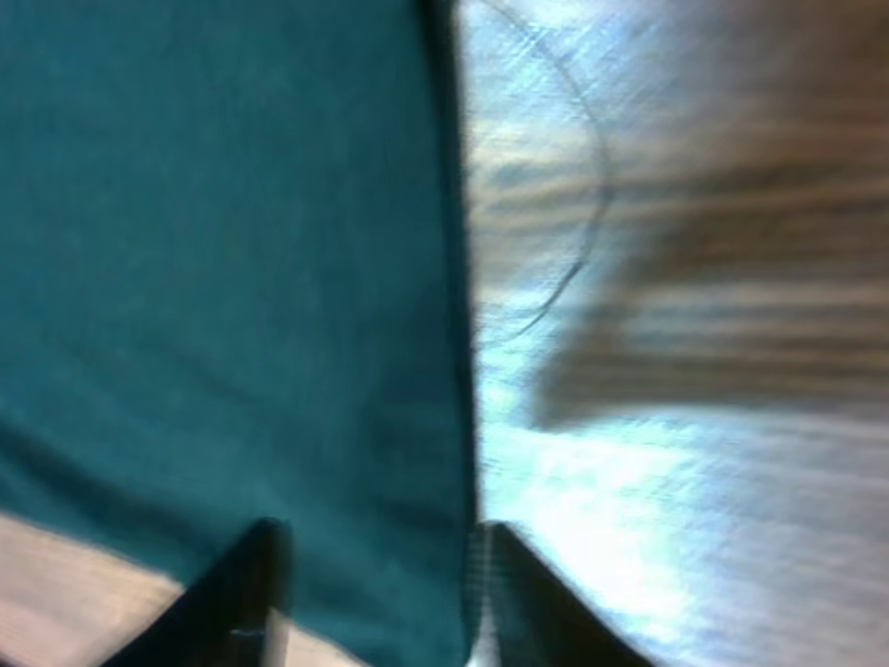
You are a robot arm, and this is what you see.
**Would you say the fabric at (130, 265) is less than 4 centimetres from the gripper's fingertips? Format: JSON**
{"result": false}

